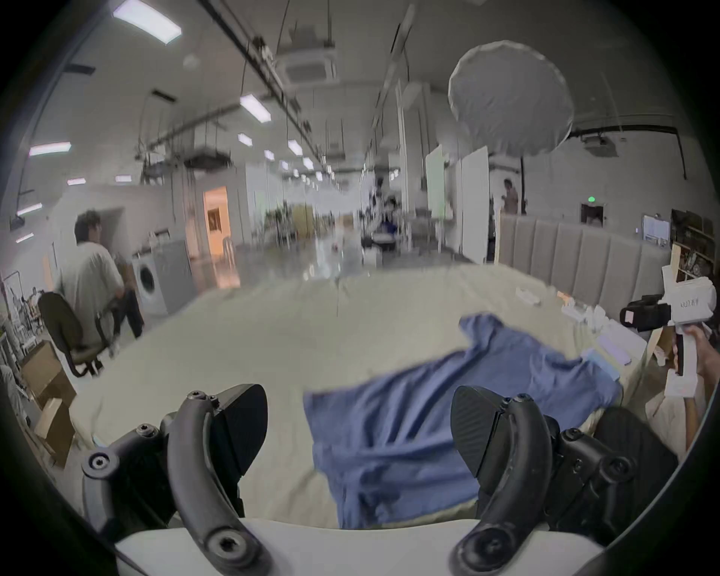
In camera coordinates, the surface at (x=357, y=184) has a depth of 6.95 m.
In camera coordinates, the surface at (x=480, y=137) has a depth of 1.08 m.
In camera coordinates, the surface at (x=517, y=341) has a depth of 0.49 m.
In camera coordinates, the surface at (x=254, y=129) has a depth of 5.38 m.
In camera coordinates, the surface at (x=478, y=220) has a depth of 2.79 m.
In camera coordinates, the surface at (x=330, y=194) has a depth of 6.90 m.
